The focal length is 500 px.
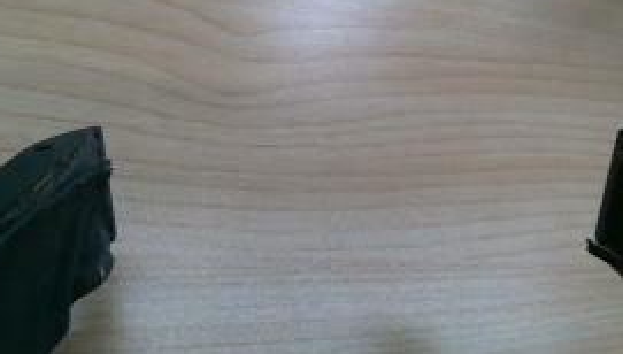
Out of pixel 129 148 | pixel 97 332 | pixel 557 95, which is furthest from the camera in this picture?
pixel 557 95

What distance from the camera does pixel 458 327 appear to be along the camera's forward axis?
130 millimetres

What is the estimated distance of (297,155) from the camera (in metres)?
0.144

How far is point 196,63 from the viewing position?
0.151 m

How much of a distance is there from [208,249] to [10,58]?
77mm

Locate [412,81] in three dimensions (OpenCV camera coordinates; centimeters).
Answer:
(3.6, -3.4, 17.5)

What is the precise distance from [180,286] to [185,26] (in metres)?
0.086

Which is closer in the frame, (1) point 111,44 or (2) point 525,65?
(1) point 111,44

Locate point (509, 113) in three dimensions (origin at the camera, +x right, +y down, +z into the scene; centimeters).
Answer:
(7.2, -2.3, 18.1)

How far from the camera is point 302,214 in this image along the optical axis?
0.135 m

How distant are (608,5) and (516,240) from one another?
0.532ft

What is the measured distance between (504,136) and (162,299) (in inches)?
4.88

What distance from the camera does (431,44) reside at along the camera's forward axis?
7.45 inches

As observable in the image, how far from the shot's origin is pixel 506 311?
0.137m

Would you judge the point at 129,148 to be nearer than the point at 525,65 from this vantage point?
Yes

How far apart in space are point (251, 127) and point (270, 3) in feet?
0.189

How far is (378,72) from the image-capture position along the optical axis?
0.567 feet

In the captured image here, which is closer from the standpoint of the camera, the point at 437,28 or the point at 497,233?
the point at 497,233

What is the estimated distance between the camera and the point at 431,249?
5.53 inches

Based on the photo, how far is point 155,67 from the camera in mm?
146

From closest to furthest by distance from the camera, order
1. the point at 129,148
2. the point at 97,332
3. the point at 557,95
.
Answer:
the point at 97,332 → the point at 129,148 → the point at 557,95

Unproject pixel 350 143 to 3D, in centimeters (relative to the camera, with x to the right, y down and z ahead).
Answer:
(1.2, -1.0, 15.2)
